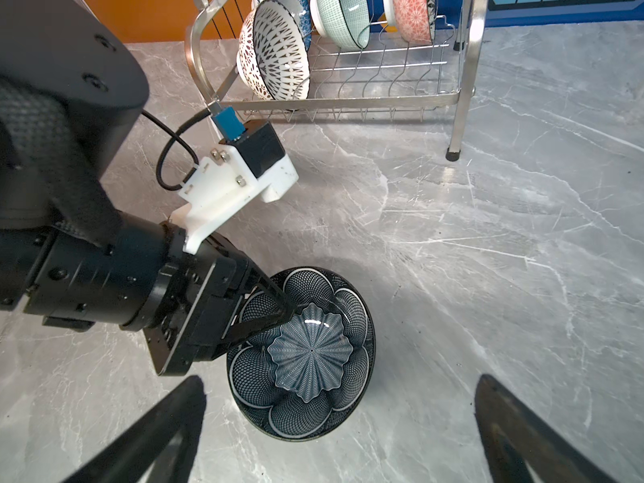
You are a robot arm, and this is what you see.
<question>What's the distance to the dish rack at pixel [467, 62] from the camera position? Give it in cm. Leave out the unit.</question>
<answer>23.7</answer>
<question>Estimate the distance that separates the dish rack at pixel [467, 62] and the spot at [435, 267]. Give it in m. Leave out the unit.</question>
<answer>0.182</answer>
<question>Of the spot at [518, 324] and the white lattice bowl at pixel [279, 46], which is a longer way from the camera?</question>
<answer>white lattice bowl at pixel [279, 46]</answer>
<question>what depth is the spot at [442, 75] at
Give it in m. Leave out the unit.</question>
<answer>0.402</answer>
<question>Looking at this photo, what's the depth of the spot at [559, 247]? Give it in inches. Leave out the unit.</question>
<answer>9.9</answer>
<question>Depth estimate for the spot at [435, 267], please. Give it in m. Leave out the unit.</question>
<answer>0.269</answer>
